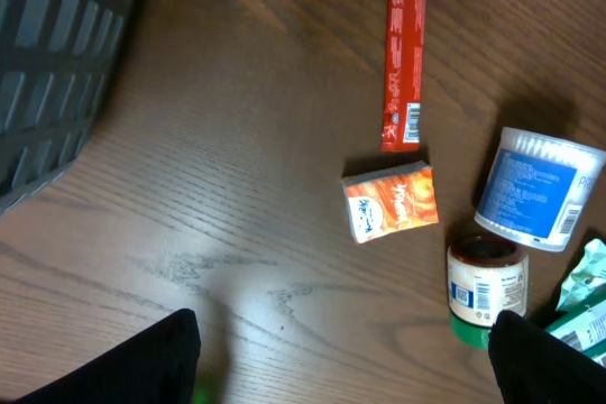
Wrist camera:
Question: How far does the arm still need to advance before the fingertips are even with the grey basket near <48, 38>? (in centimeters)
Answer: Around 9.5 centimeters

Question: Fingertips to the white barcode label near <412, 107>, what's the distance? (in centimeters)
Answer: Around 23.8 centimeters

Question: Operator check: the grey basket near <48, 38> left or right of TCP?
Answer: Left

